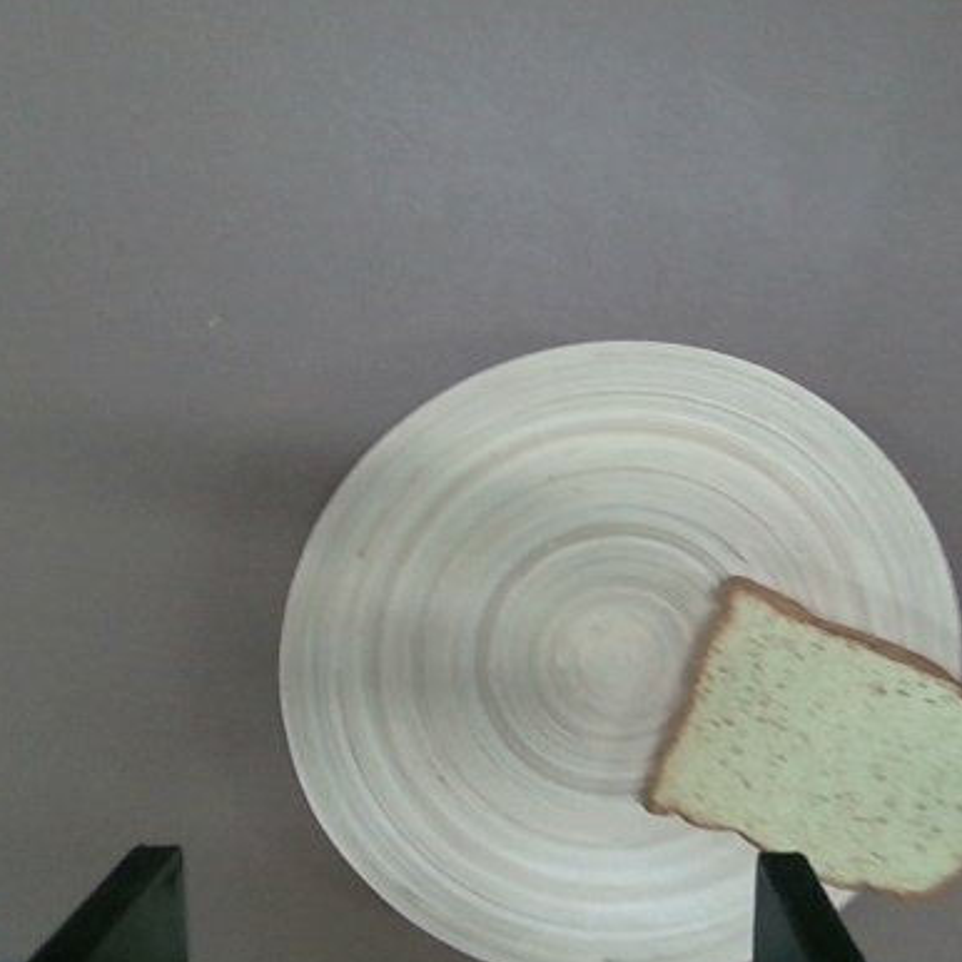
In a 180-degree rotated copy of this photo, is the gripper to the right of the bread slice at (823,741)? Yes.
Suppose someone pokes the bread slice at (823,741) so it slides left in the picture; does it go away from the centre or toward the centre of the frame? Toward the centre.
